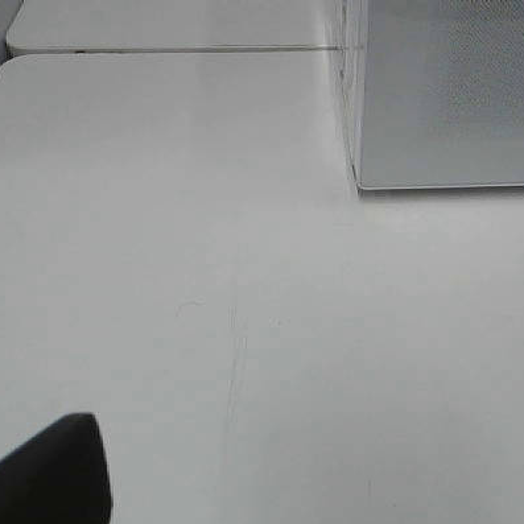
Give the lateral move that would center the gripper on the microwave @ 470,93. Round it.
The lateral shift required before the jaws line up with the microwave @ 470,93 is 4 inches to the right.
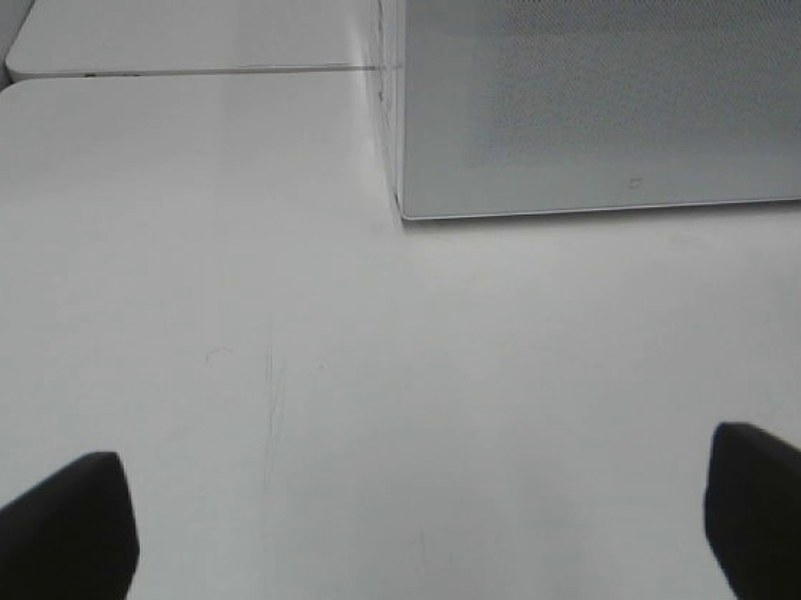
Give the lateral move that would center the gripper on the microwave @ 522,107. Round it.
The lateral shift required before the jaws line up with the microwave @ 522,107 is 3 inches to the right.
